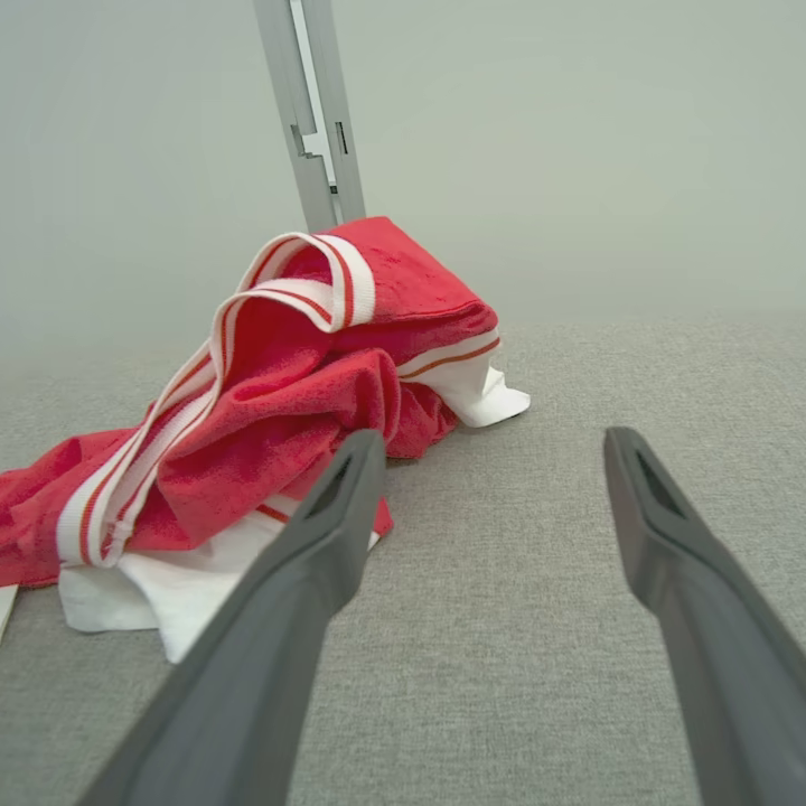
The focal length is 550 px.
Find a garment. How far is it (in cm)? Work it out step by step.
Location: (350, 345)
Edge pixels: (34, 585), (460, 281)
Size in pixels = sqrt((460 - 34)**2 + (585 - 281)**2) = 523 px
Real size ~ 23.7 cm
Depth = focal length * real size / size in pixels = 550 * 23.7 / 523 = 24.9 cm
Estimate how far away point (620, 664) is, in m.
0.199
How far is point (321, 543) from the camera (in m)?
0.081
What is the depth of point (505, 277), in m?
0.755
